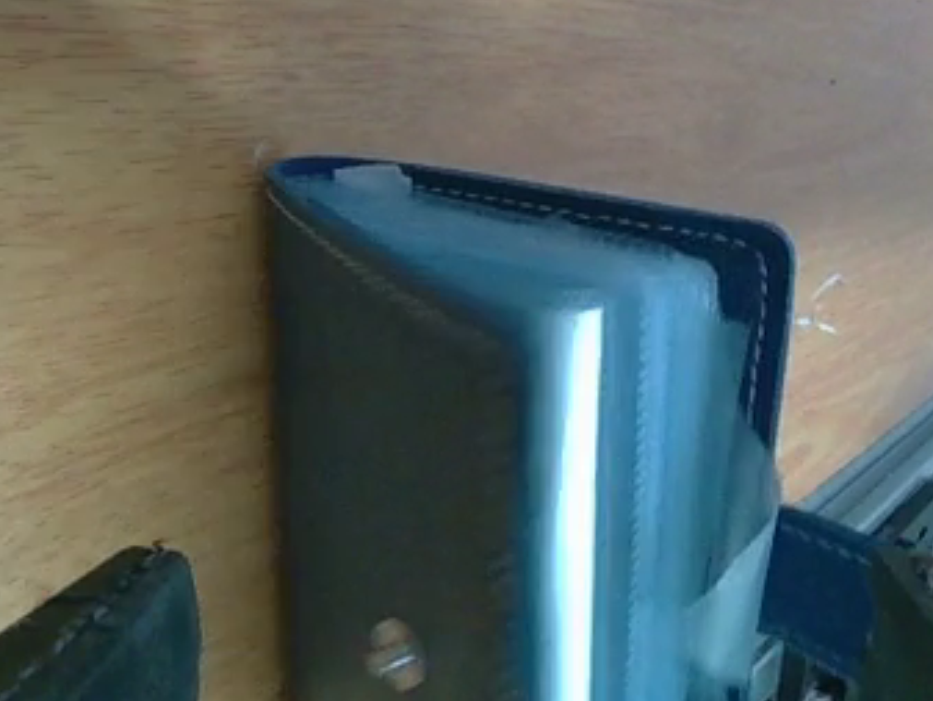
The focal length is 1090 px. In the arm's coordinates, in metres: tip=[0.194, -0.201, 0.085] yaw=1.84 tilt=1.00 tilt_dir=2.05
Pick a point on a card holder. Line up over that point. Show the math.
Card holder: pixel (519, 608)
Where the gripper would land: (23, 397)
Gap right in the picture ≈ 0.015 m
Gap up in the picture ≈ -0.013 m
Picture right, in the arm's axes = (cos(yaw), sin(yaw)) = (cos(1.84), sin(1.84)) = (-0.266, 0.964)
Picture up, in the arm's axes = (-sin(yaw), cos(yaw)) = (-0.964, -0.266)
Move = gap right × picture right + gap up × picture up = 0.015 × (-0.266, 0.964) + (-0.013) × (-0.964, -0.266) = (0.009, 0.018) m
Target = tip + move = (0.194, -0.201) + (0.009, 0.018) = (0.203, -0.183) m
Length of the move = √(0.009² + 0.018²) = 0.02012 m
Lined up before moving (within 0.02 m)? 0.02012 ≥ 0.02, so no
